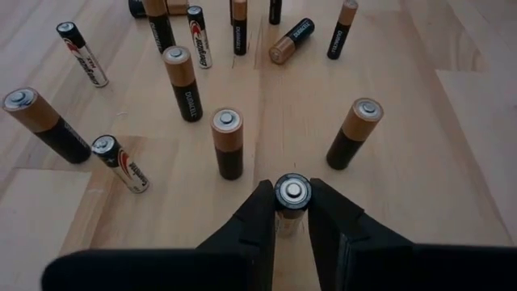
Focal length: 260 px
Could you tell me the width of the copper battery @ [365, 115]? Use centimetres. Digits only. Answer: 1.3
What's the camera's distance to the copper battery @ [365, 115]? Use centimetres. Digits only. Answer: 11.8
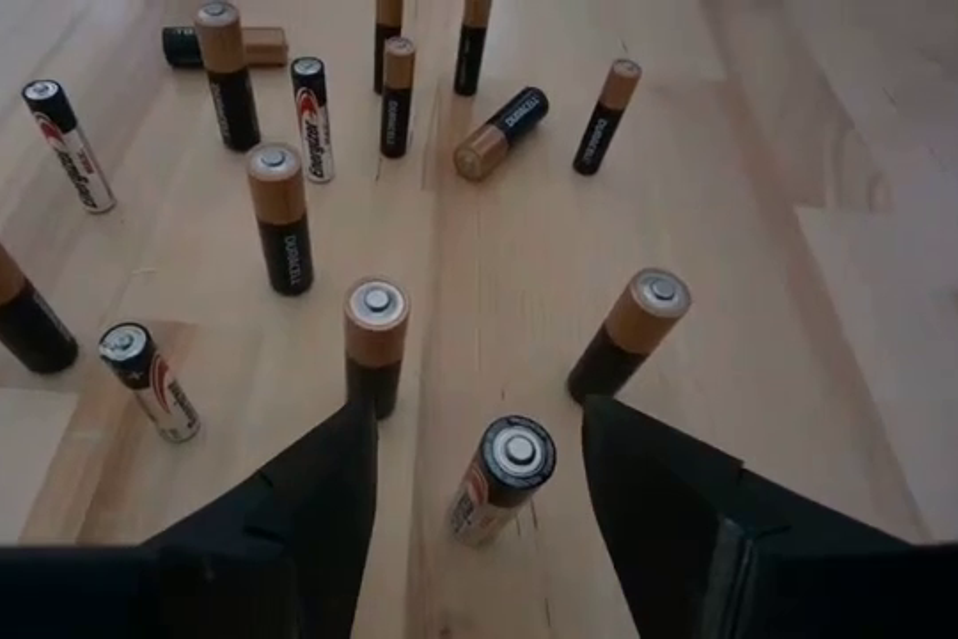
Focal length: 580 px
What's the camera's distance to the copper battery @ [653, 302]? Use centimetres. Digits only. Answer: 12.9
